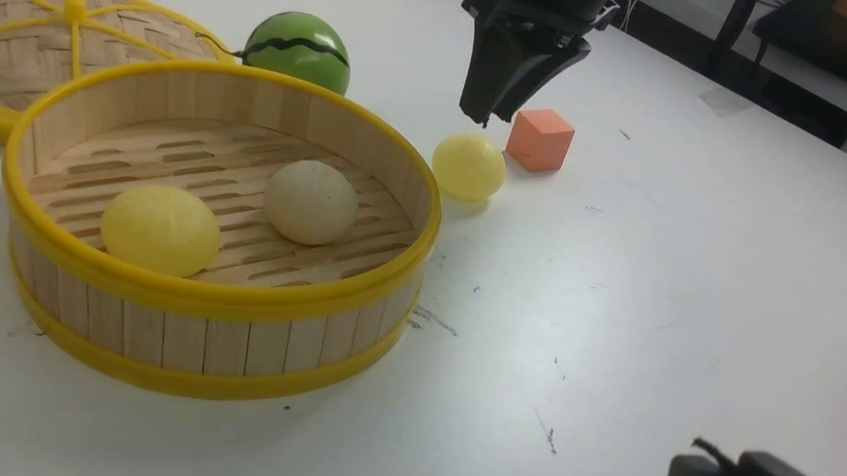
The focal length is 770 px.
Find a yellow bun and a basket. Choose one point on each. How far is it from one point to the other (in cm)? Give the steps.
Yellow bun: pixel (159, 225), depth ≈ 36.2 cm
Basket: pixel (270, 326), depth ≈ 34.5 cm
Offset across the image ≈ 7.2 cm
Depth offset = 36.2 − 34.5 = 1.7 cm
Distance = √(offset across the image² + depth offset²) = √(7.2² + 1.7²) = 7.4 cm
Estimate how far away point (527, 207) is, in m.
0.570
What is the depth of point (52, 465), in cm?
32.0
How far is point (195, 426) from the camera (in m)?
0.352
